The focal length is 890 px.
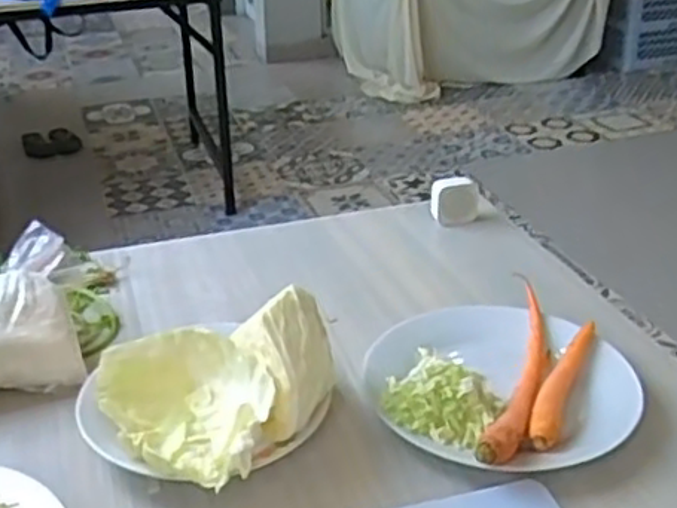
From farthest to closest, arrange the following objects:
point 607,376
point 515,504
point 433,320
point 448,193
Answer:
1. point 448,193
2. point 433,320
3. point 607,376
4. point 515,504

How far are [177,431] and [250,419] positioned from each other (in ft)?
0.27

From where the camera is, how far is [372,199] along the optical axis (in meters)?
2.93

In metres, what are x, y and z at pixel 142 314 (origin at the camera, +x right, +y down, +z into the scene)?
(-0.199, 0.061, 0.902)

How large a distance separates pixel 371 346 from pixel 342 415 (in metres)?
0.11

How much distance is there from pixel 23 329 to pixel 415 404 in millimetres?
347

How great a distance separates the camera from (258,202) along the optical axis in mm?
2881

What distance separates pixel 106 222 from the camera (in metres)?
2.77

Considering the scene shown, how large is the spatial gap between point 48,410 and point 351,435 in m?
0.26

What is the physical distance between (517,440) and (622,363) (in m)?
0.17

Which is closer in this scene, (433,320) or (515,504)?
(515,504)

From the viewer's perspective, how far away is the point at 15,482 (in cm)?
66.4

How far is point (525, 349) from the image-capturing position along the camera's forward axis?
80.3 cm

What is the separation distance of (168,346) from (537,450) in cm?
29.5

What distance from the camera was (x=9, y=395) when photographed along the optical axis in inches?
30.80

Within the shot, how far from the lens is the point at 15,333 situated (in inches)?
30.26

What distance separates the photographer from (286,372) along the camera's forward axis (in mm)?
661

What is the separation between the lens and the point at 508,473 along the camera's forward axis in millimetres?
668

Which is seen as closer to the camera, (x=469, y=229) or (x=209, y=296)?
(x=209, y=296)

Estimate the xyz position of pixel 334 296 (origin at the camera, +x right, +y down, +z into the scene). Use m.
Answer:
(-0.005, 0.044, 0.933)

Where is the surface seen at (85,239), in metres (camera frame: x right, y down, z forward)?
(-0.752, -0.042, 2.630)

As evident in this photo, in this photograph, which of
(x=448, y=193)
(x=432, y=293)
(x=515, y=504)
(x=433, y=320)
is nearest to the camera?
(x=515, y=504)

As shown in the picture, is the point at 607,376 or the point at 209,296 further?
the point at 209,296
